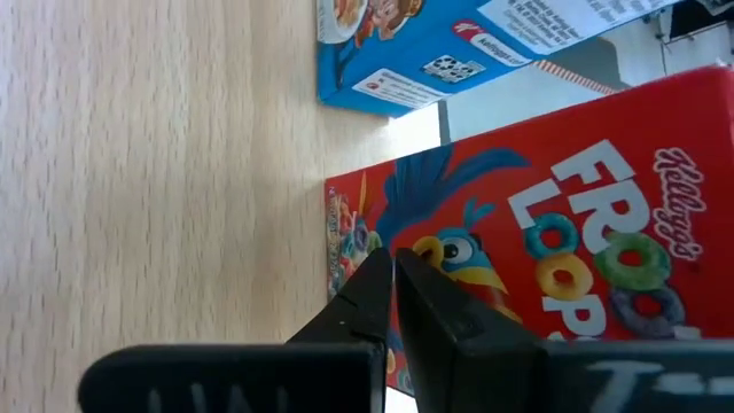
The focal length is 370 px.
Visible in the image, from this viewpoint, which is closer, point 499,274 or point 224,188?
point 499,274

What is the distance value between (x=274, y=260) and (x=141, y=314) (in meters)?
0.04

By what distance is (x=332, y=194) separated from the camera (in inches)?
5.71

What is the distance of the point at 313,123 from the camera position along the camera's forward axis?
0.491ft

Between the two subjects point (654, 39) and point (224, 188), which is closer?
point (224, 188)

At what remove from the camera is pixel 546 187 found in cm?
7.8

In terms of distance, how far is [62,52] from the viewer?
0.10 meters

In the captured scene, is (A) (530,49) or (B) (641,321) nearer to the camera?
(B) (641,321)

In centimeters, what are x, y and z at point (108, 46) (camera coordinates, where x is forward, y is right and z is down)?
(11.0, -7.6, -4.8)

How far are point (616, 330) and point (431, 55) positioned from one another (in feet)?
0.28

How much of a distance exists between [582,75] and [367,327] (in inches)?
117.41

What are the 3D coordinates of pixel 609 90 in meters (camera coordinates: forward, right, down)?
(2.750, 1.832, -0.864)

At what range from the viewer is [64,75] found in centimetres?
10.4

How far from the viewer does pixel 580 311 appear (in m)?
0.07

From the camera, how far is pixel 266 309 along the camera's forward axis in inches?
5.15

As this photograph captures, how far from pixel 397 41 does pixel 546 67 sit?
8.124 ft

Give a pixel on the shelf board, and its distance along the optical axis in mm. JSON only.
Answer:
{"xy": [137, 172], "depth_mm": 112}

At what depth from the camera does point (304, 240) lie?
142 mm
